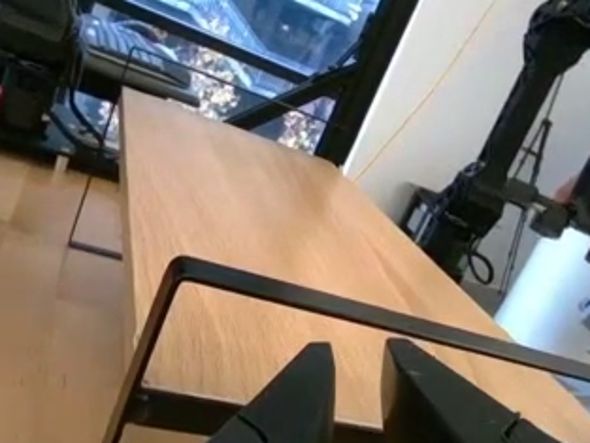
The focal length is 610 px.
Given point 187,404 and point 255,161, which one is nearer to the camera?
point 187,404

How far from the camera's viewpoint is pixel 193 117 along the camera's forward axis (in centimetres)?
50.2

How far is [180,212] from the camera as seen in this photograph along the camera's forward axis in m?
0.283

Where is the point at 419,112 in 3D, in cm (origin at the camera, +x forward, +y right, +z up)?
(270.2, 54.4, 47.4)

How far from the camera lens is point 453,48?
8.616 ft

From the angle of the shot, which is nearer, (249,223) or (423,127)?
(249,223)

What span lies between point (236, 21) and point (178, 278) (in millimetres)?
2458

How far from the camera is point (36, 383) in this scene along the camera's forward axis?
35.5cm

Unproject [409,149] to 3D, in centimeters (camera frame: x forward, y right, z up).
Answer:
(274.8, 51.3, 31.6)

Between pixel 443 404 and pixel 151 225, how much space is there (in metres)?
0.193

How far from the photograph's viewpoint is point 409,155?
2.757m

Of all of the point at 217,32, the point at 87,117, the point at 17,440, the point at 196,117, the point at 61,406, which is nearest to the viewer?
the point at 17,440

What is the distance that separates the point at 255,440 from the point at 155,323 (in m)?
0.093

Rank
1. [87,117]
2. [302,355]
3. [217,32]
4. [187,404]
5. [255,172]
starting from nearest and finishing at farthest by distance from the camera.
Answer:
1. [302,355]
2. [187,404]
3. [255,172]
4. [87,117]
5. [217,32]

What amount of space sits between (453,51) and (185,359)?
105.06 inches

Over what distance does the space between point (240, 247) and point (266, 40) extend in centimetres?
236.8

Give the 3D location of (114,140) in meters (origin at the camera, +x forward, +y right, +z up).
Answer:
(0.768, -0.224, 0.099)

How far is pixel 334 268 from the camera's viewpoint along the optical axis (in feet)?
0.991

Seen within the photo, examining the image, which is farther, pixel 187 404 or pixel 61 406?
pixel 61 406

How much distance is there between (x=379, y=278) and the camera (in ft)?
1.036

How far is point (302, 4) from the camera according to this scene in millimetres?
2506

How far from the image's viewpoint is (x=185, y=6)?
95.11 inches

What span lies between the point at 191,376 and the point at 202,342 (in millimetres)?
18
